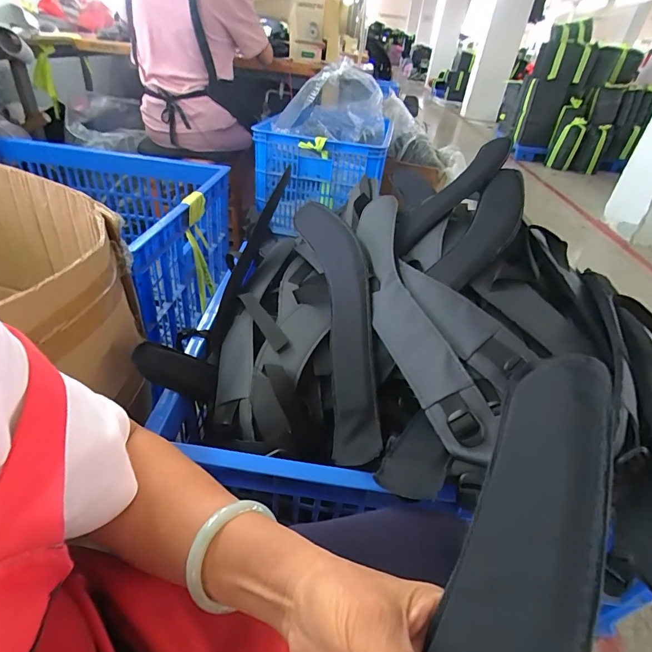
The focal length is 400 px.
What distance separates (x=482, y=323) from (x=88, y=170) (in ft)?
4.212

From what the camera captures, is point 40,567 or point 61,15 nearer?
point 40,567

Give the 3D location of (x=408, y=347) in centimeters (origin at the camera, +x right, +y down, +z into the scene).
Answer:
(10.9, 2.9, 52.2)

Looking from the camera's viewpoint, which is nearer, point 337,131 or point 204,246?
point 204,246

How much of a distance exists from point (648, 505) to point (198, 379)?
0.573 metres

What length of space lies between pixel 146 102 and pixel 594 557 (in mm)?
1574

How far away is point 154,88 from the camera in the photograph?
1.260m

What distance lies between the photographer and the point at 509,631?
0.164m

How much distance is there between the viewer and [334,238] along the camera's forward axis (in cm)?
64.7

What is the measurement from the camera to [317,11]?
1470 millimetres

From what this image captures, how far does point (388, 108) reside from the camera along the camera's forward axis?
5.327ft

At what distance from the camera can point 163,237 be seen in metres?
0.867

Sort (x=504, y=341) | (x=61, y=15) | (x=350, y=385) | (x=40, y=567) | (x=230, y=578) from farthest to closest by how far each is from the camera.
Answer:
(x=61, y=15)
(x=350, y=385)
(x=504, y=341)
(x=230, y=578)
(x=40, y=567)

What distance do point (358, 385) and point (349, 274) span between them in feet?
0.579

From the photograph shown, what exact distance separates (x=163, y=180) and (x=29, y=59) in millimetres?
581

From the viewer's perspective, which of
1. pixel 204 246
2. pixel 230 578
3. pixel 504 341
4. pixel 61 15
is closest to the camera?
pixel 230 578

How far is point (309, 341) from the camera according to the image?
0.587 metres

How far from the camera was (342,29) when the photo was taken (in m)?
1.593

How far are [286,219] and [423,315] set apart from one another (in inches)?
34.02

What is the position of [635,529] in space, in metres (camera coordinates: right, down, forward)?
(0.321, 0.211, 0.413)

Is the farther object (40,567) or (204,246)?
(204,246)

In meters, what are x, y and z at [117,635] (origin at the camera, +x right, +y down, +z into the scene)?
(-0.150, 0.223, 0.284)

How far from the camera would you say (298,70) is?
1.463m
